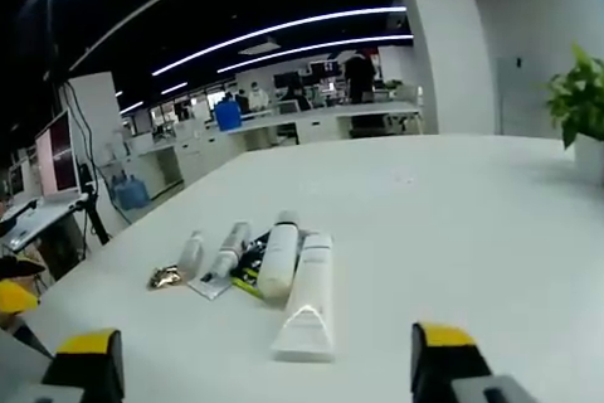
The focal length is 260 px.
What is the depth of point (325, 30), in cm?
446.8
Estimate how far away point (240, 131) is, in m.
2.79
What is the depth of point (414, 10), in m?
1.74
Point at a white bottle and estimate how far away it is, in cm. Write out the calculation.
Location: (274, 278)
Edges: (265, 253), (296, 259)
Span in pixels = sqrt((296 - 265)**2 + (259 - 253)**2) = 32 px
Physical span ~ 4.0 cm
Depth = focal length * physical span / span in pixels = 260 * 4.0 / 32 = 32.5 cm
